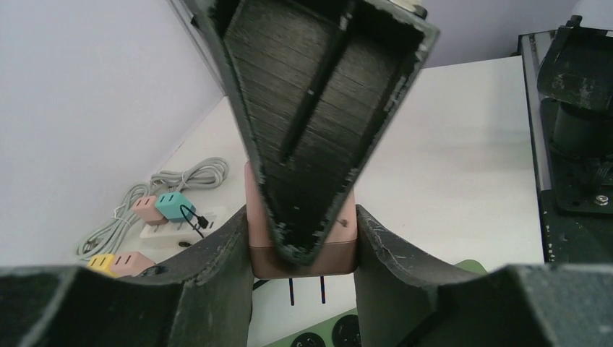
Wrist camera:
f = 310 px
If the teal adapter stays put, which way does the green power strip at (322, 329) go to reach it, right or left?
Options: right | left
-> left
To widen the gripper's gap from the plug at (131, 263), is a move to the left or to the right needed?
Options: right | left
-> right
Relative to where the green power strip is in the frame, is the teal adapter up or down?
Options: up | down
-> up
If the teal adapter were pushed to the green power strip, would it move closer to the viewer or farther from the viewer?
Options: closer | farther
-> closer
To head to the teal adapter, should the plug move down or up in the image?
Options: up | down
-> up
